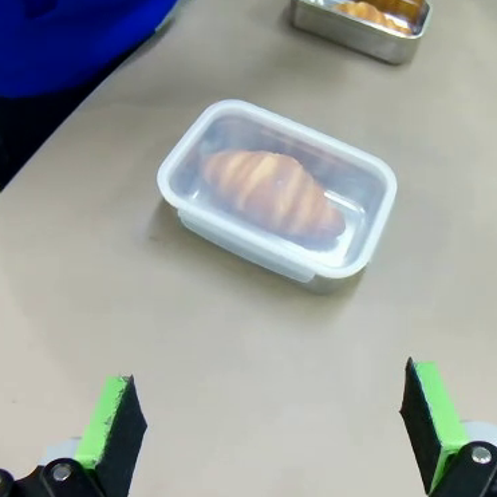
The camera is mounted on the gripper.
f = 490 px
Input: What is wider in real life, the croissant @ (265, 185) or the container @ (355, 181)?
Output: the container
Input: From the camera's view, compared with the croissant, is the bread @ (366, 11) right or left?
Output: right
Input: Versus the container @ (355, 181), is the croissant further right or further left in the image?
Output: left
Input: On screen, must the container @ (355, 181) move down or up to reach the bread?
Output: up
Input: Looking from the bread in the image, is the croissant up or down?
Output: down
